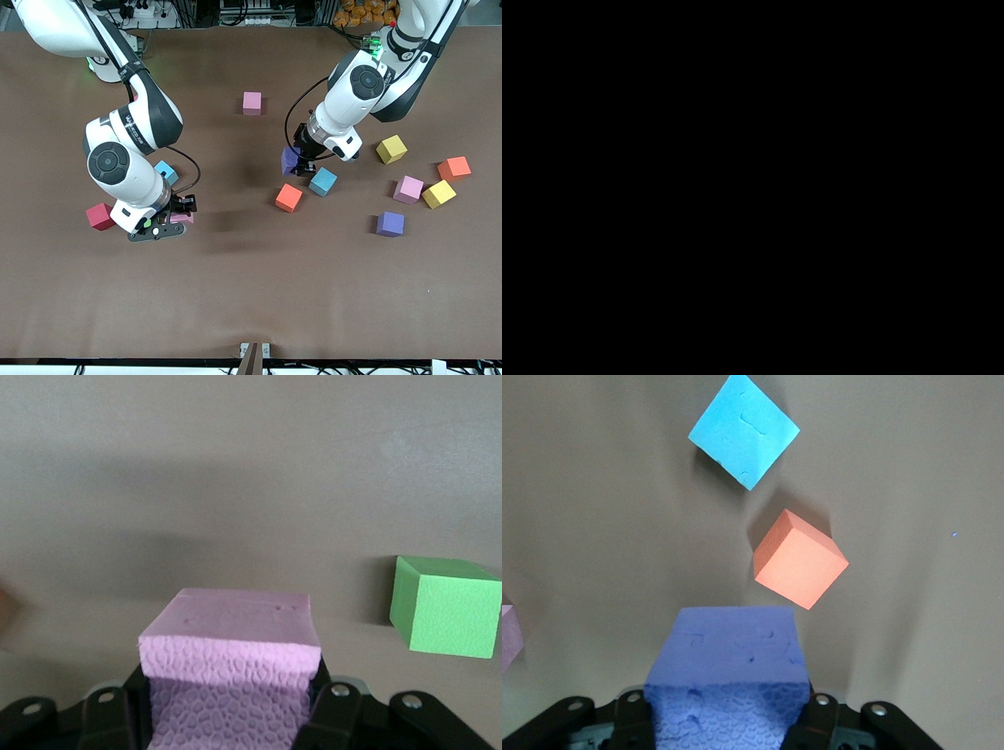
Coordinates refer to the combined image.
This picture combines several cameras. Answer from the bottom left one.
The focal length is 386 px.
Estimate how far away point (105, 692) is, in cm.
11.4
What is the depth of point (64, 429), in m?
0.353
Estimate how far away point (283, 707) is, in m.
0.123
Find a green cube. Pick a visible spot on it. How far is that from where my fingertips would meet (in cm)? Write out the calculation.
Where the fingertips would meet: pixel (235, 653), depth ≈ 16.4 cm
Green cube: pixel (447, 606), depth ≈ 28.3 cm
Forward = object depth − fingertip depth = 28.3 − 16.4 = 11.9 cm
Right of the fingertips ≈ 14.9 cm
Down from the fingertips ≈ 0.9 cm
Straight-line distance = √(forward² + right² + down²) = √(11.9² + 14.9² + 0.9²) = 19.1 cm
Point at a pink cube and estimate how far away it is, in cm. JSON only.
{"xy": [231, 649], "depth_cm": 12.4}
